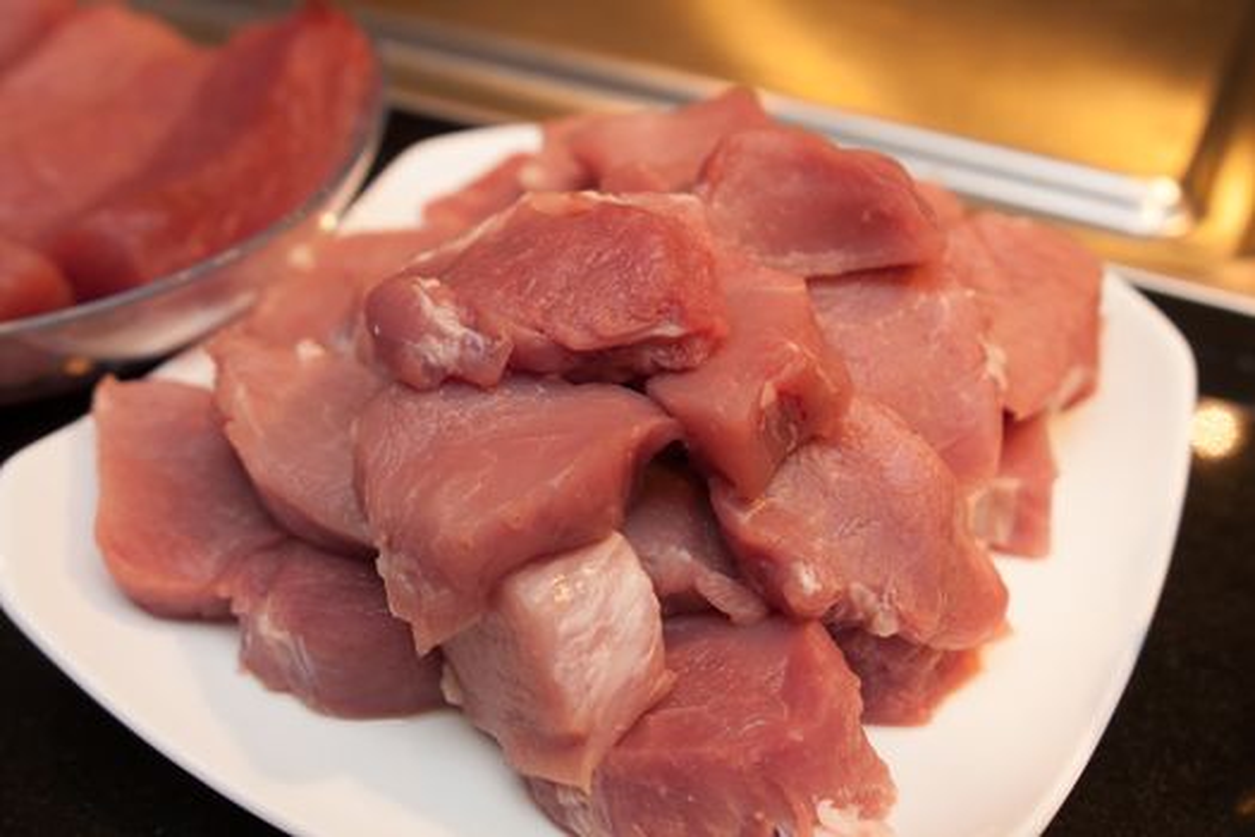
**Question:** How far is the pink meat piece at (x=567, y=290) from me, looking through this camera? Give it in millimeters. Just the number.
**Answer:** 401

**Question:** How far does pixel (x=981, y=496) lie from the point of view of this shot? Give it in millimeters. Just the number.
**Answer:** 440

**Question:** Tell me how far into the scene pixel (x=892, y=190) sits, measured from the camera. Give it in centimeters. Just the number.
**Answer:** 42.9

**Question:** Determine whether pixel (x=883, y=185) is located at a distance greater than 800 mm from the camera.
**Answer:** no

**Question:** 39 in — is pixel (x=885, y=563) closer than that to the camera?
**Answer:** yes

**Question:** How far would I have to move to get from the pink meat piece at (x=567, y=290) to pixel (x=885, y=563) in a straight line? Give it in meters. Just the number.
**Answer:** 0.085

